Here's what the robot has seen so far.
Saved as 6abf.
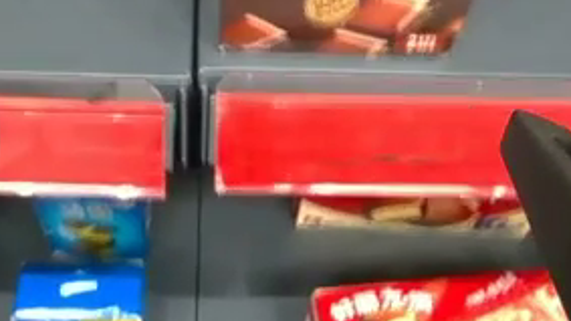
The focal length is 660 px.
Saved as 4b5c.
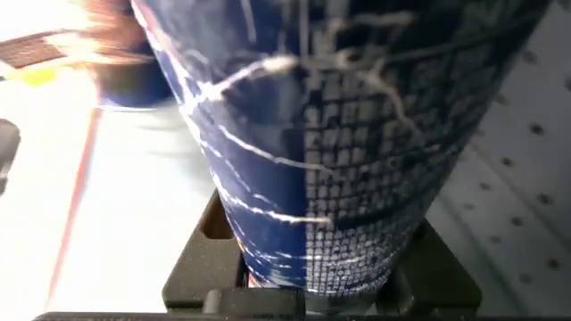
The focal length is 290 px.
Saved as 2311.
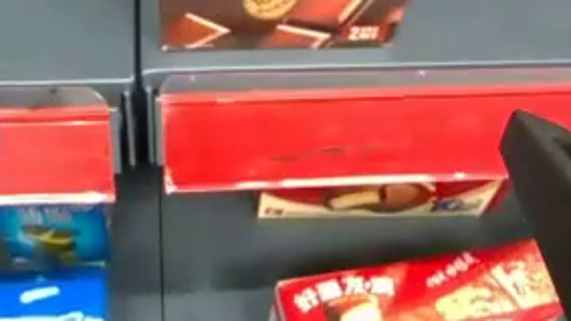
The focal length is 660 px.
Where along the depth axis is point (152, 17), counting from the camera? 26.4 centimeters
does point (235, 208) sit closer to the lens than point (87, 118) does No
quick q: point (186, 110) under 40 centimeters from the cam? Yes
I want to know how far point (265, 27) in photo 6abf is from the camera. 24.9 centimeters
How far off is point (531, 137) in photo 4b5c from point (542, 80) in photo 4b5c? 2.7 centimeters
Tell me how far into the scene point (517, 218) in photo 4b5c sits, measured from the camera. 15.9 centimeters
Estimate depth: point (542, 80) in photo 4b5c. 13.3 centimeters
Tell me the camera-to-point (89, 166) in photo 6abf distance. 25.6 centimeters
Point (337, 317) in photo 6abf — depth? 50.7 centimeters
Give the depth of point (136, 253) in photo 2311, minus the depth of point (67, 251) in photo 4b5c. 39.1 centimeters
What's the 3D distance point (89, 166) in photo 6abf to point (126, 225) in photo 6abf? 31.8 centimeters
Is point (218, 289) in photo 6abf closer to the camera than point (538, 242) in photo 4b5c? No
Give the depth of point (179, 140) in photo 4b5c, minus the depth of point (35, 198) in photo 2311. 5.6 centimeters
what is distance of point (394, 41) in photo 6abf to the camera 25.7 centimeters
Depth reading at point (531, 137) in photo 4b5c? 14.3 centimeters
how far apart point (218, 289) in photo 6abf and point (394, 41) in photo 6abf 41.0 centimeters
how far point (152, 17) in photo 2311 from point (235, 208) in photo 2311 41.3 centimeters
